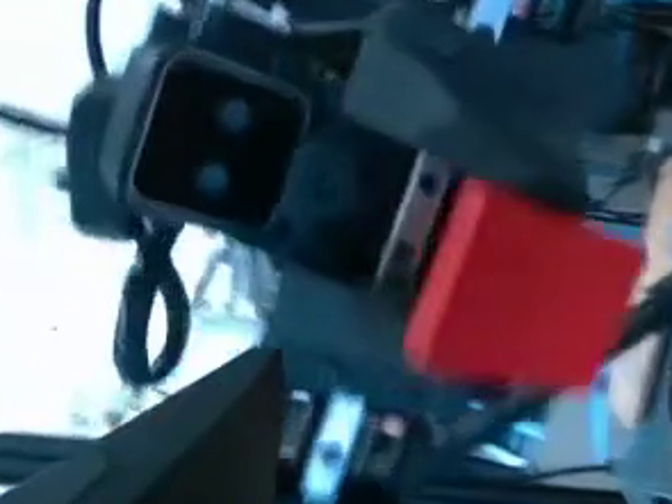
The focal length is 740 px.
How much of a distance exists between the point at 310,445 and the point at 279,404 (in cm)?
12.9

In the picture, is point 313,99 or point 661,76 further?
point 661,76

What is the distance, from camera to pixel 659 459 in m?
0.500

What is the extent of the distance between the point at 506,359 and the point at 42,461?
21.88 inches

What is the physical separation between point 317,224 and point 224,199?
0.027 metres

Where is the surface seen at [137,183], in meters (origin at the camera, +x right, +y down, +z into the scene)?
(-0.053, -0.019, 0.206)

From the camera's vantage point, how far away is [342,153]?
0.203m

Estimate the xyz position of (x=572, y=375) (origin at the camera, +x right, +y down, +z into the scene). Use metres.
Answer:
(0.043, 0.022, 0.128)

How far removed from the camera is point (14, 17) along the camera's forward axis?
3.020m

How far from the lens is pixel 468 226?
0.123 m

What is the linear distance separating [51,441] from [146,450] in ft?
1.916

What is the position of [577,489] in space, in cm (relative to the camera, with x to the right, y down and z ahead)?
(20.0, 19.6, 58.8)

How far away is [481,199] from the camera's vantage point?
0.122 meters

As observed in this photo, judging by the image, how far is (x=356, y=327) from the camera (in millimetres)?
197

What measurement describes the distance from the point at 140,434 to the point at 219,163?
139 mm

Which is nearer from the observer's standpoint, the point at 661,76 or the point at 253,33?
the point at 253,33

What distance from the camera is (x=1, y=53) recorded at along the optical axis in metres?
3.025

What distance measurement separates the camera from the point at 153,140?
205 millimetres

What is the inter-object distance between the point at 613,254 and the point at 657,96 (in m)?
0.424

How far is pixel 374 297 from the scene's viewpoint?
19.2 cm
